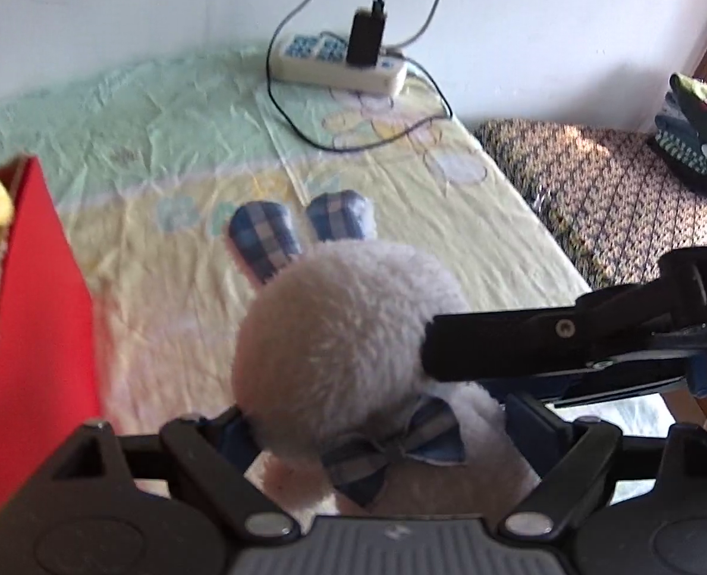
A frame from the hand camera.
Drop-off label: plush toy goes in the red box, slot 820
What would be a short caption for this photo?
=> Robot gripper holding a plush bunny
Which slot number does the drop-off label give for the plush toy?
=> Slot 820
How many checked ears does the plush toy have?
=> Two
At what distance from the camera does the surface at (512, 355) appear? [cm] Tell me briefly.
=> Its depth is about 10.0 cm.
How far away from the viewer does the point @ (613, 190) sit? [cm] Tell me briefly.
=> That's 66.3 cm.
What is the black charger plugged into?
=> The black charger is plugged into the white power strip.
